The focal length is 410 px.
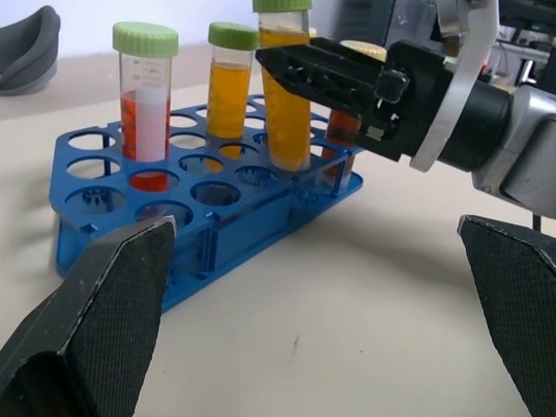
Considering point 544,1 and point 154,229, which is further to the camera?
point 544,1

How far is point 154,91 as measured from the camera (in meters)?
0.230

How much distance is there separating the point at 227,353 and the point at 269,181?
10.9 cm

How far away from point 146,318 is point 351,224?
0.792 ft

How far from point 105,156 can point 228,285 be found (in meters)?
0.109

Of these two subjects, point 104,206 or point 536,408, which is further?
point 104,206

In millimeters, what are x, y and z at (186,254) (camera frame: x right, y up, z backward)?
(-47, -24, -214)

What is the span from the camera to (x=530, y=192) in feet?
0.681

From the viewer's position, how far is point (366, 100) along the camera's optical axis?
214 millimetres

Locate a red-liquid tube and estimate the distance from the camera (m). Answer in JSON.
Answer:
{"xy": [144, 101], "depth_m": 0.231}

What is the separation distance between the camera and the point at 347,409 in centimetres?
17.6

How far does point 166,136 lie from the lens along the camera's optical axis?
0.251 m

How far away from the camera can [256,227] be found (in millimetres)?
250

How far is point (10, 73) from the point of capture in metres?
0.421

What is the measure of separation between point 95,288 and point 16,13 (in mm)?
590

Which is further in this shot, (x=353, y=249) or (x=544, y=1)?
(x=353, y=249)

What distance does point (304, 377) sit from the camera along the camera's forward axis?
187mm

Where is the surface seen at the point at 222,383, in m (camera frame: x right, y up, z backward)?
(-0.024, -0.075, -0.179)
